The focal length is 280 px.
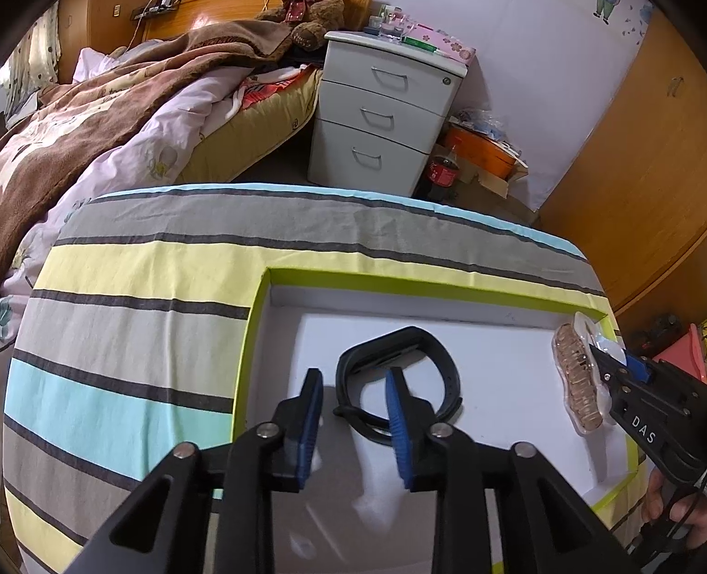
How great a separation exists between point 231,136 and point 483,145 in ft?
2.80

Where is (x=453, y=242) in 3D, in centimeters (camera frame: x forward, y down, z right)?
(21.5, -3.6, 8.0)

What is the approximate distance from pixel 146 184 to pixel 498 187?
1.08 m

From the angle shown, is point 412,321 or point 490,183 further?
point 490,183

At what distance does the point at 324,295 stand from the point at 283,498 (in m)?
0.10

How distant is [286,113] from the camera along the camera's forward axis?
0.66 meters

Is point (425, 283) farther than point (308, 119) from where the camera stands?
No

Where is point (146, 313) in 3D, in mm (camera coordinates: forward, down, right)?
(131, 13, -120)

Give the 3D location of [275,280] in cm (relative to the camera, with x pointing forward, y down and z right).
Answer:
(13.3, -0.3, -3.8)

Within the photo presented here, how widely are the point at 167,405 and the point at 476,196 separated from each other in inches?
45.90

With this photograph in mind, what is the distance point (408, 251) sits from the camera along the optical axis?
0.20 meters

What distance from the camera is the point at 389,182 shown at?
908 mm

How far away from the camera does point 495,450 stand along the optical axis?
0.07 metres

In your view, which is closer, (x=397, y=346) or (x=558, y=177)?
(x=397, y=346)

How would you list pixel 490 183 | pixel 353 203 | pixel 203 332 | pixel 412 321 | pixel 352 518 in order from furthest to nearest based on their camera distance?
pixel 490 183 > pixel 353 203 > pixel 412 321 > pixel 203 332 > pixel 352 518

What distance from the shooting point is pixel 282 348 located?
138 millimetres

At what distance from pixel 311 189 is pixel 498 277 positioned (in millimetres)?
165

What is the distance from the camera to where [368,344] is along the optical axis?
0.13 meters

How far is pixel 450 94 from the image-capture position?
604 millimetres

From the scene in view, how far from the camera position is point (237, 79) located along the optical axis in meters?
0.53

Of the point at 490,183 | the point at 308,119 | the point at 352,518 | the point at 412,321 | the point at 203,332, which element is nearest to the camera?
the point at 352,518

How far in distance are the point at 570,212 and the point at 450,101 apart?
2.161 ft

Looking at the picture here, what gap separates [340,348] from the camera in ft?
0.47
